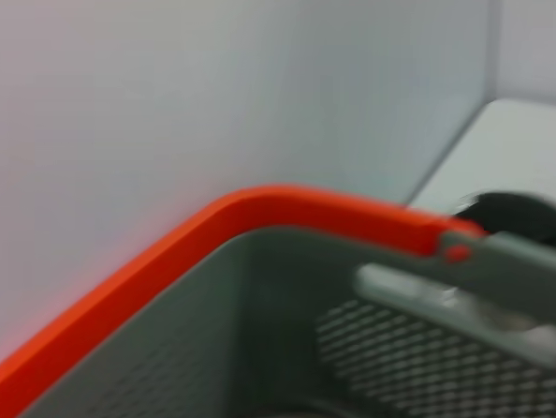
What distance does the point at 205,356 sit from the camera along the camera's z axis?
1.148 feet

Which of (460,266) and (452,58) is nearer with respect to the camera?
(460,266)

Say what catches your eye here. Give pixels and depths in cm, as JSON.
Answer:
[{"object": "orange clip", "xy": [256, 211], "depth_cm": 32.0}]

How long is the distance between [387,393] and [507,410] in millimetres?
75

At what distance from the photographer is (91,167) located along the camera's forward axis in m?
0.265

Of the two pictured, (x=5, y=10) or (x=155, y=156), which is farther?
(x=155, y=156)

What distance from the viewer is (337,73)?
42.7 centimetres

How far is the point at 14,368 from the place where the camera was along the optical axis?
0.798 feet

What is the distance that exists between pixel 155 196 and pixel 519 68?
1.823 feet

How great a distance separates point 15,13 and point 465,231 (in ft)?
0.705

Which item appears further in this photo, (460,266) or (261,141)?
(261,141)

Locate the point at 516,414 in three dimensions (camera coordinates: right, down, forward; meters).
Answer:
(0.127, 0.110, 0.308)

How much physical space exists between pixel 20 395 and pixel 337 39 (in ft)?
1.003

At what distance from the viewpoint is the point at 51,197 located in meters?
0.251

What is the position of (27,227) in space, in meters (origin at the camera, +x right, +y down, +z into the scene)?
(-0.108, 0.008, 0.246)

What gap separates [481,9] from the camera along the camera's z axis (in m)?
0.643

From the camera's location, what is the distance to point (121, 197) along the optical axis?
0.930 ft

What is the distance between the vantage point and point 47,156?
24.5 cm
